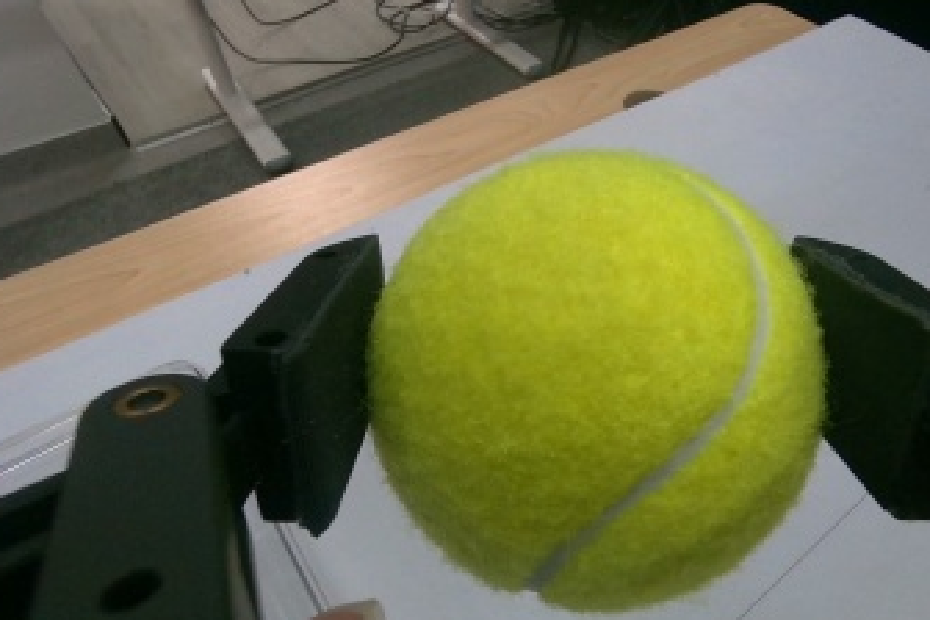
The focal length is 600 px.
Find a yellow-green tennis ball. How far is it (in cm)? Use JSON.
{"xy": [596, 341], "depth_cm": 7.7}
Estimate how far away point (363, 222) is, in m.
0.376
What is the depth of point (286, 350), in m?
0.075
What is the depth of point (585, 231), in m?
0.083
